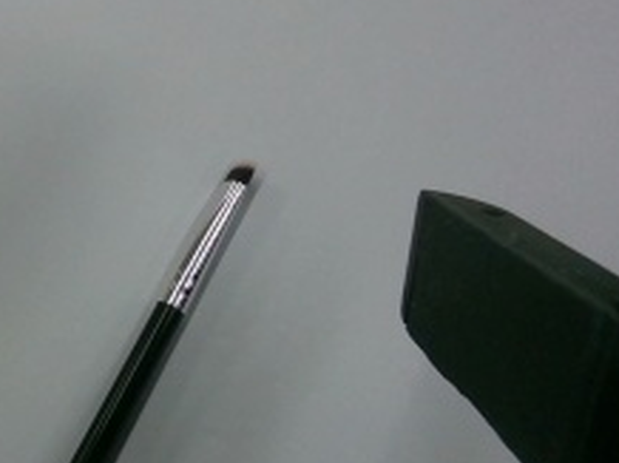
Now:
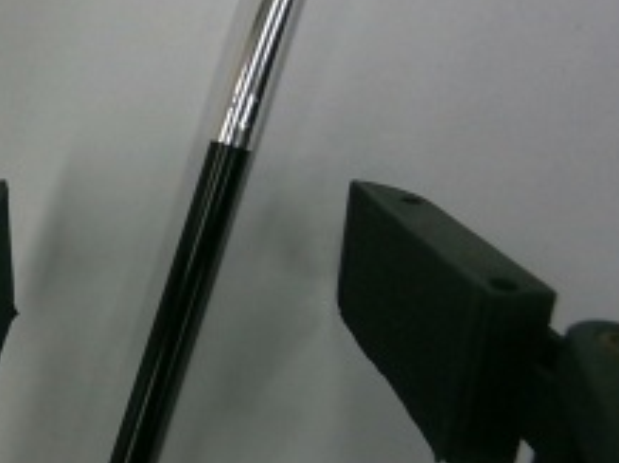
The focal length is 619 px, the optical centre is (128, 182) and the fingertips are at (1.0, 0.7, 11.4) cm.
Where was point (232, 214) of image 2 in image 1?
[171, 345]
